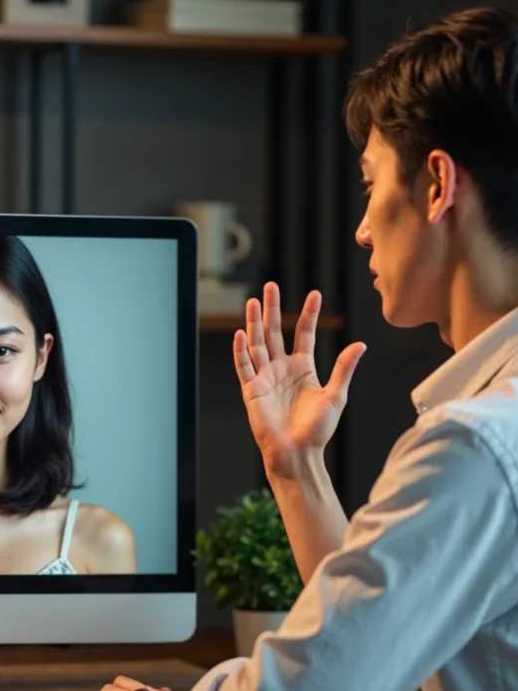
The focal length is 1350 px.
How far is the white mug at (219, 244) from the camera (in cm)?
264.6
